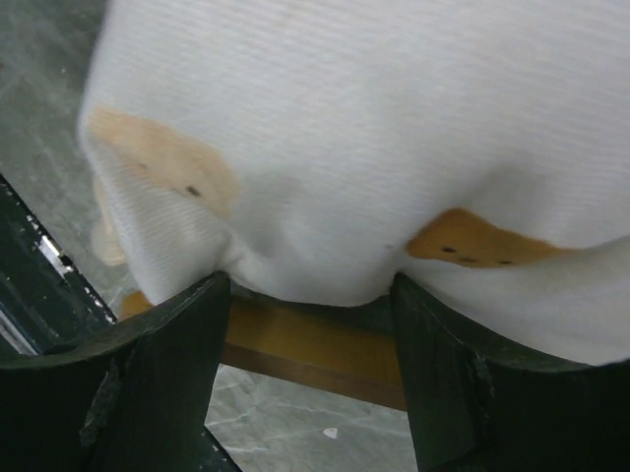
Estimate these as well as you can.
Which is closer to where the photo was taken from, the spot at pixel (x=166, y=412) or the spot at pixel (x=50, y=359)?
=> The spot at pixel (x=50, y=359)
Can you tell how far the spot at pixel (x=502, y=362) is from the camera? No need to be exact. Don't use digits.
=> Seven centimetres
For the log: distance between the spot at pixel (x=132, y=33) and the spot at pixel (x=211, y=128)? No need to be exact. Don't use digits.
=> Two centimetres
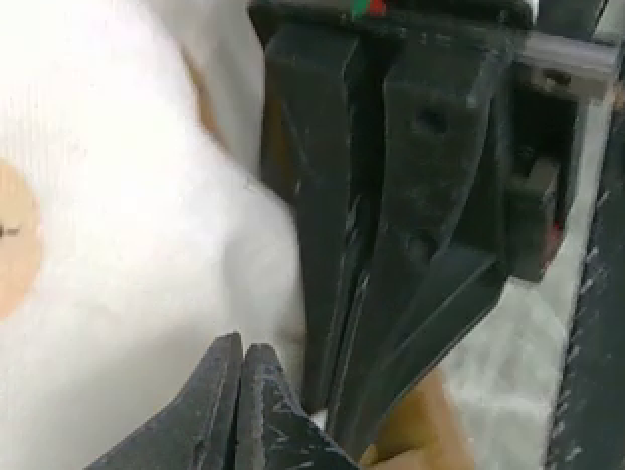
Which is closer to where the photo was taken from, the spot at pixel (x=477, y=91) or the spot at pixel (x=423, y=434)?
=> The spot at pixel (x=477, y=91)
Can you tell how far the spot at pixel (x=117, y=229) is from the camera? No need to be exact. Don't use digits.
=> Fifteen centimetres
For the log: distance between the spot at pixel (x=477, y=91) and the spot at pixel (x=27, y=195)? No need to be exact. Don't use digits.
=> Nine centimetres
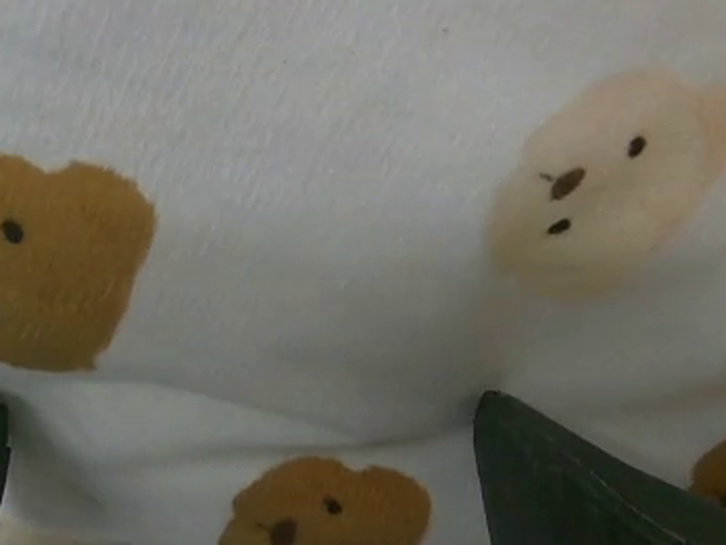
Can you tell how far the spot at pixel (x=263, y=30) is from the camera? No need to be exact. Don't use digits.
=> Twelve centimetres
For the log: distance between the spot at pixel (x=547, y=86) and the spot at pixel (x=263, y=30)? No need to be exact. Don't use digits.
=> Four centimetres
